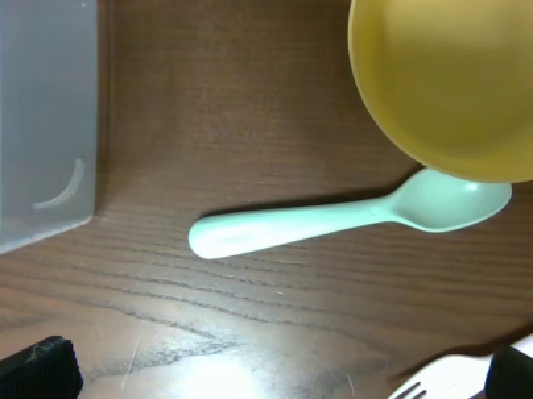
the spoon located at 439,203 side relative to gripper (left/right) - Right.
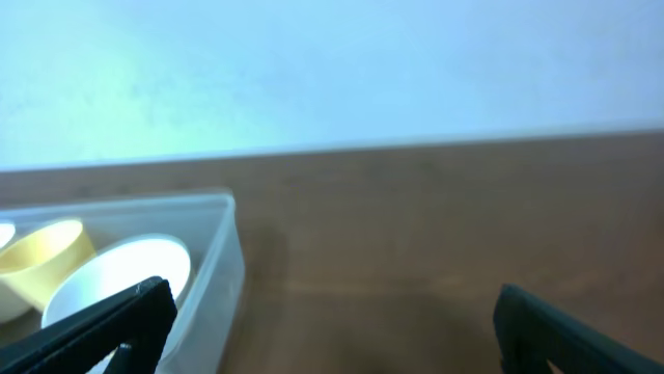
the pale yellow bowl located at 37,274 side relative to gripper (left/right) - Left.
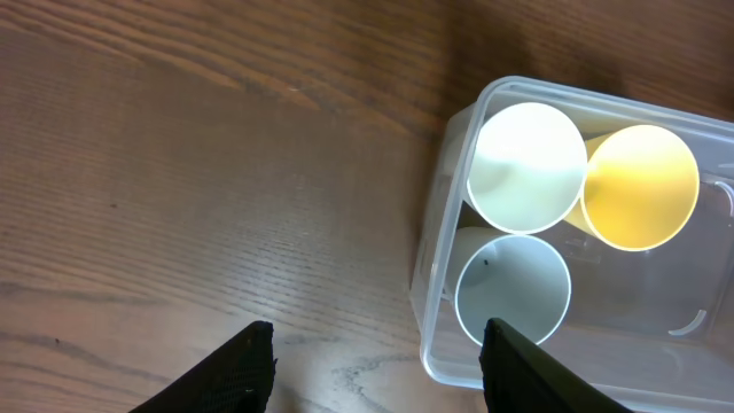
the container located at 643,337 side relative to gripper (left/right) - Right.
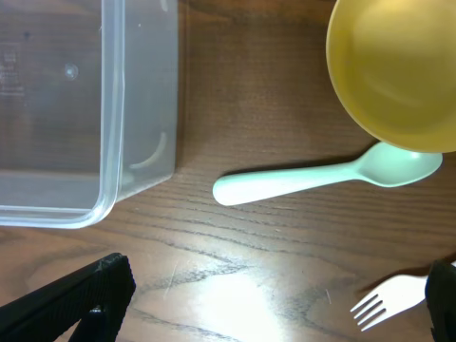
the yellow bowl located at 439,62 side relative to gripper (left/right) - Right.
